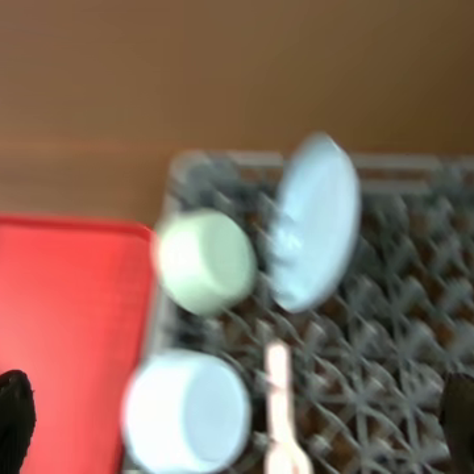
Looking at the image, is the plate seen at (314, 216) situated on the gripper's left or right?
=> right
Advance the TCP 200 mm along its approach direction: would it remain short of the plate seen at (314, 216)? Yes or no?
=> Yes.
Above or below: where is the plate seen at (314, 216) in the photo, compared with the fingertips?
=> Above.
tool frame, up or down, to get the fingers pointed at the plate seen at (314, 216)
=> down
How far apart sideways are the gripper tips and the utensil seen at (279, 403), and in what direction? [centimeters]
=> right 4.1
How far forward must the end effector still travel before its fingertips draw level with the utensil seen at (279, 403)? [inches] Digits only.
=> 9.7
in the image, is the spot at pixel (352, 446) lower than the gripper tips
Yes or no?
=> Yes.
